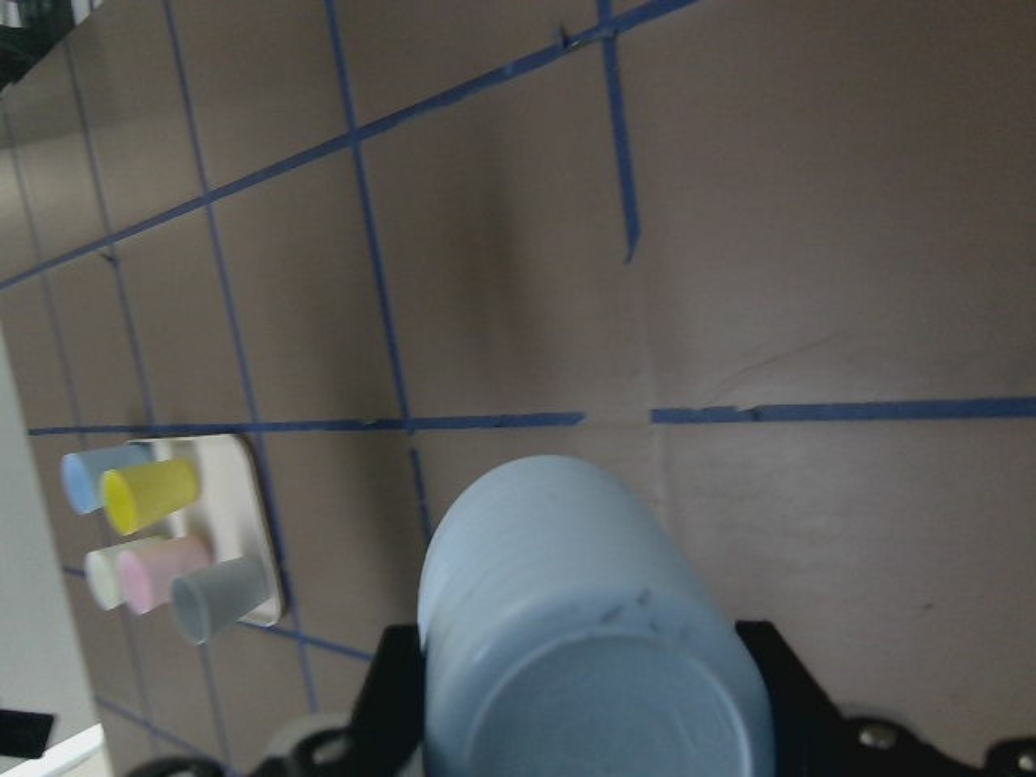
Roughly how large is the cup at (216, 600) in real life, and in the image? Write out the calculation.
Actual size ≈ 10.1 cm
Edge pixels: (176, 616), (265, 583)
Apparent size = √((265 − 176)² + (616 − 583)²) = 95 px
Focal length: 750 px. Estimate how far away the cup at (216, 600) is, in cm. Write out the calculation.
Depth = focal length × actual size ÷ apparent size = 750 × 10.1 ÷ 95 = 79.7 cm
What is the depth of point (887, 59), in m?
0.367
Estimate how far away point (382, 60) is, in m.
0.574
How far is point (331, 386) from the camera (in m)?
0.700
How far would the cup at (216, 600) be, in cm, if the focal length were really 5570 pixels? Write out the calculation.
Depth = focal length × actual size ÷ apparent size = 5570 × 10.1 ÷ 95 = 592.2 cm
